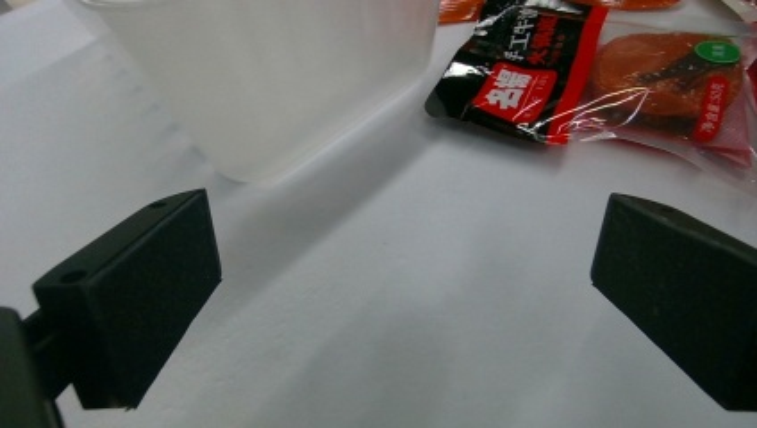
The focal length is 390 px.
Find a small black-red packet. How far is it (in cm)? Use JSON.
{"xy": [511, 84], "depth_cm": 19.3}
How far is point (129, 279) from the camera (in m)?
0.063
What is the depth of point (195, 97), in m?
0.134
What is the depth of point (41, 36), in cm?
27.2
